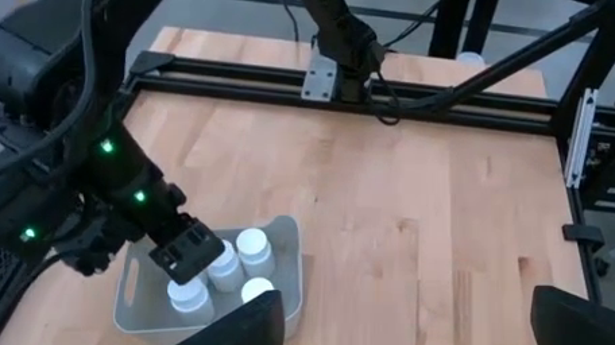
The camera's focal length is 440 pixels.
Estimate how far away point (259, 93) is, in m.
0.74
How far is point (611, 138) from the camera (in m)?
0.75
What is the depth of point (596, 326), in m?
0.08
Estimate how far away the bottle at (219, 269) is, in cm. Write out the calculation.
Actual span ≈ 4.0 cm
Opposite edges: (208, 275), (239, 260)
Apparent span = √((239 − 208)² + (275 − 260)²) = 34 px
Depth = focal length × actual span ÷ apparent span = 440 × 4.0 ÷ 34 = 51.8 cm
